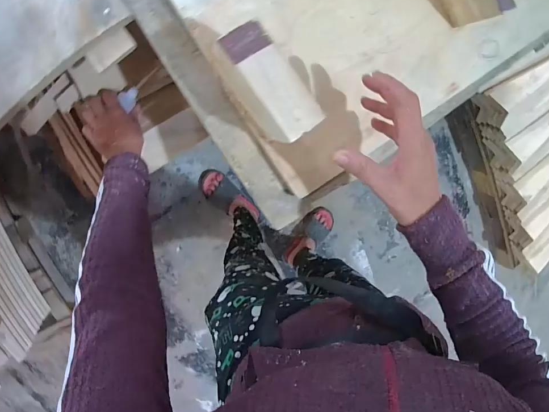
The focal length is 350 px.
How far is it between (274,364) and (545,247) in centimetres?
159.4

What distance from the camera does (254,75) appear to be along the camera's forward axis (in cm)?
26.8

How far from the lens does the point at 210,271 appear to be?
125.7cm

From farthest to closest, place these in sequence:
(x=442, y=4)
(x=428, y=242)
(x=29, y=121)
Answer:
(x=29, y=121) > (x=442, y=4) > (x=428, y=242)

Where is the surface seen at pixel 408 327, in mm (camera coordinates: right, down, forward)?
(141, 129, 336)

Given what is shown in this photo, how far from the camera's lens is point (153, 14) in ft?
1.10

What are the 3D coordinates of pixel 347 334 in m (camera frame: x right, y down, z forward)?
(0.076, 0.135, 0.346)

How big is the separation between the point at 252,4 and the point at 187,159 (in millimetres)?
888

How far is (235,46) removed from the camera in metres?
0.26

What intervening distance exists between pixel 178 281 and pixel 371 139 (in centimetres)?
106.2

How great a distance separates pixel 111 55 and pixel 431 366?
0.45 metres

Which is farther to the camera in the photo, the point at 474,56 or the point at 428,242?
the point at 474,56

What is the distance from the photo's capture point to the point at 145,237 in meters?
0.38

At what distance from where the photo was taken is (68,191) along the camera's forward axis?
1085mm

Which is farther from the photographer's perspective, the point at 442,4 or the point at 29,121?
the point at 29,121

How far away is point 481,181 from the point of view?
1.37 m

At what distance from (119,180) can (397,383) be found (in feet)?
1.20

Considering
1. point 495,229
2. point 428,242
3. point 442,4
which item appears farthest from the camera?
point 495,229

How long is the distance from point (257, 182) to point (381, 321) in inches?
8.30

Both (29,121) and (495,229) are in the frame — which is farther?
(495,229)

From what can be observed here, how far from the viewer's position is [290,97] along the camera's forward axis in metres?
0.28

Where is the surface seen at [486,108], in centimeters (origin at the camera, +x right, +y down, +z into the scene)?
(77.8, -35.7, 107.8)

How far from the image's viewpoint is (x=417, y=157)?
287 mm
